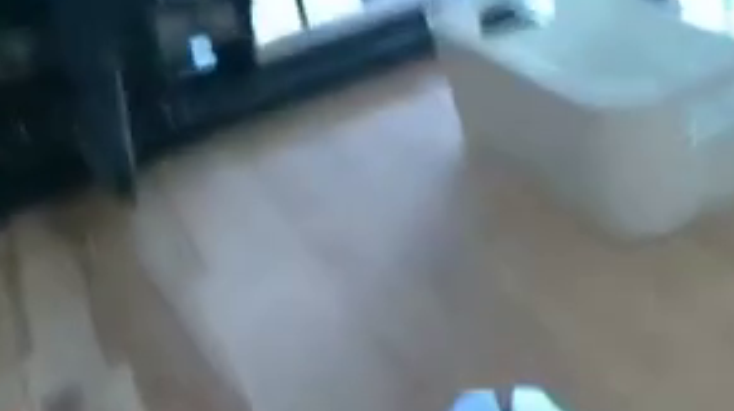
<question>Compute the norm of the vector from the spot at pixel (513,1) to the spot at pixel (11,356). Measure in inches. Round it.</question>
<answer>14 inches</answer>
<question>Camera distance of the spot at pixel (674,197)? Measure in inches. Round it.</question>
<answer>15 inches</answer>
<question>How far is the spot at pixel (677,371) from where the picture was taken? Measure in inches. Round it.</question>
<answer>13 inches</answer>
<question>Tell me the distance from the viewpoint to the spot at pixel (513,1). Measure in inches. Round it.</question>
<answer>21 inches</answer>
